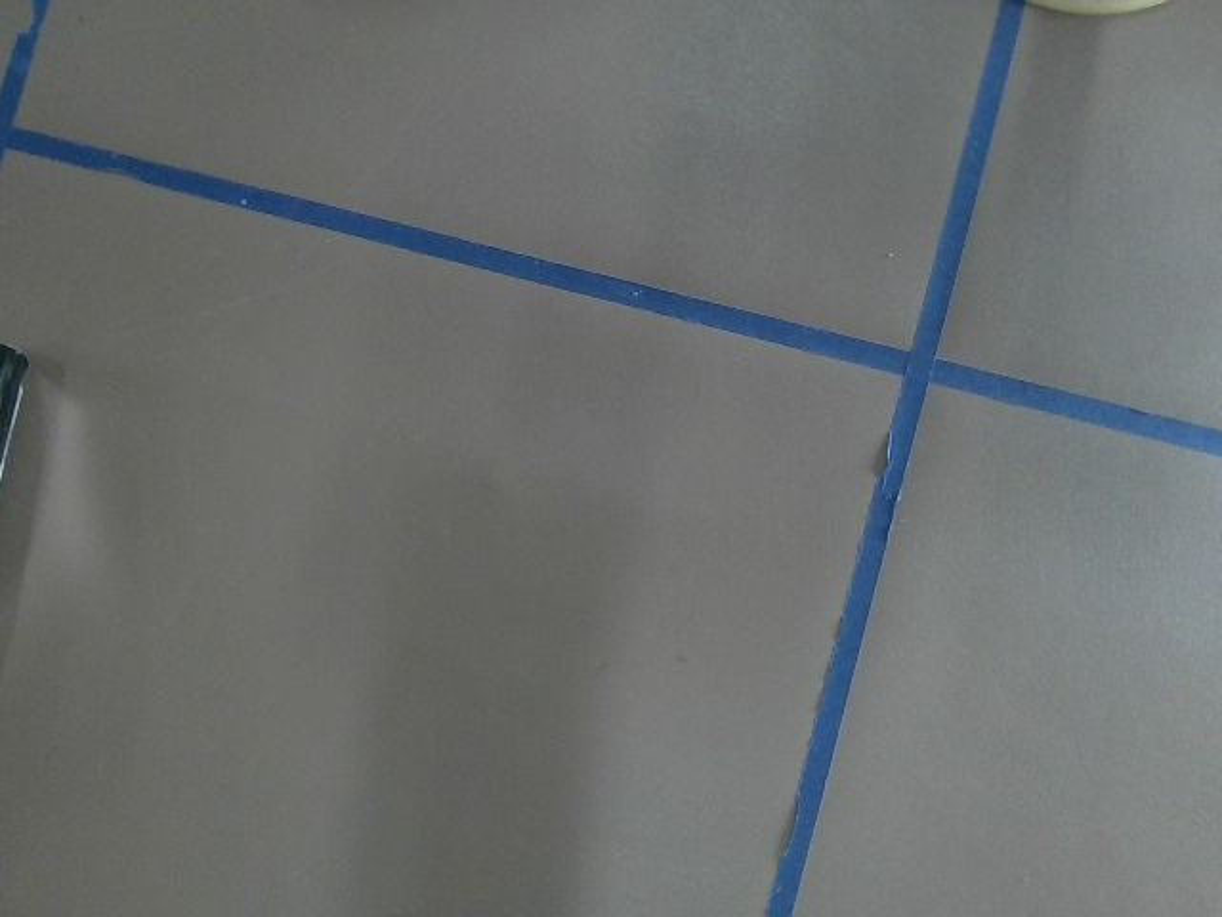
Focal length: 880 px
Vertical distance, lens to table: 0.36m.
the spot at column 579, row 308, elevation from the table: 0.00m.
